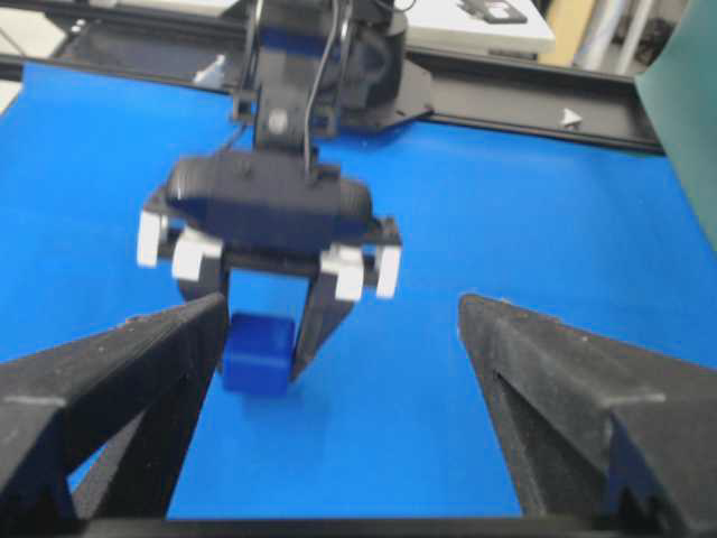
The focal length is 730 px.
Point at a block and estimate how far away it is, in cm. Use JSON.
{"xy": [255, 356], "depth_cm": 40.4}
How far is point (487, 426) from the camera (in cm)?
49.4
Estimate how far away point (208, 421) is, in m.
0.46
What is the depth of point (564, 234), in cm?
66.9
